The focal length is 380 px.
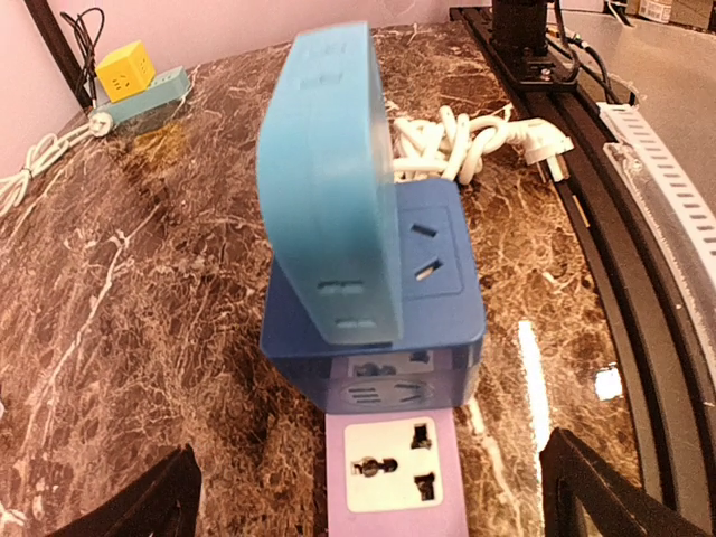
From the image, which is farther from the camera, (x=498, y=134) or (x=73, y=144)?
(x=73, y=144)

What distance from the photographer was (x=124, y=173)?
0.355m

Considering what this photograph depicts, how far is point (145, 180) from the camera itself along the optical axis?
333 millimetres

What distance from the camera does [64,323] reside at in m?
0.240

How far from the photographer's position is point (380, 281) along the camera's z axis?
2.37 inches

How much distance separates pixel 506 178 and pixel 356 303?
0.219m

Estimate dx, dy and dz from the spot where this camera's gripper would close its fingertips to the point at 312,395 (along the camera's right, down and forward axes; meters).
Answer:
(-0.014, -0.014, 0.026)

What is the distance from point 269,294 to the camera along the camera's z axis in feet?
0.352

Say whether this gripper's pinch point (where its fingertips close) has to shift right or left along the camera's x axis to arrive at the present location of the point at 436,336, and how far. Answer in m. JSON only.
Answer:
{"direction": "right", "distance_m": 0.019}

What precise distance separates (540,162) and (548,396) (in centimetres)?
16.9

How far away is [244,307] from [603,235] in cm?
22.4

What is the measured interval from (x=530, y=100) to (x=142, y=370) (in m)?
0.376

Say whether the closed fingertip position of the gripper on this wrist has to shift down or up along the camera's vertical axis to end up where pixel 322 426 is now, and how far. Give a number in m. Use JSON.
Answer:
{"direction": "down", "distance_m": 0.019}

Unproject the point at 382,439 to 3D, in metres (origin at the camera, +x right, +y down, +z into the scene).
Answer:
(0.012, 0.062, 0.132)

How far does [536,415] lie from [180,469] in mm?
148

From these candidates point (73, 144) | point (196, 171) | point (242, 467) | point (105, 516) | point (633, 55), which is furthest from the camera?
point (73, 144)

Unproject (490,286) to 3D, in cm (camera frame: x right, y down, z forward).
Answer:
(7.6, 0.9, 19.8)

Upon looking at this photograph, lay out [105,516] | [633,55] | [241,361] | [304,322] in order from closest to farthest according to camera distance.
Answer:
[105,516] → [304,322] → [241,361] → [633,55]

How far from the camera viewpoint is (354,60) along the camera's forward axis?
6.1cm

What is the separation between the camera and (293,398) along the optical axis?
0.589 ft

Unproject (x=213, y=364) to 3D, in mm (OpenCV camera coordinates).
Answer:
(-75, 52, 199)

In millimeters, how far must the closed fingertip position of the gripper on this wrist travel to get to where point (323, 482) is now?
73

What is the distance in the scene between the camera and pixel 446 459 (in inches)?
4.83

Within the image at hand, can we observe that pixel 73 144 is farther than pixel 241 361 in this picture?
Yes

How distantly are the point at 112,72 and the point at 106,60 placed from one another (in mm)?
28

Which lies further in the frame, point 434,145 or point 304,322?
point 434,145

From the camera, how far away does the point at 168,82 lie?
434mm
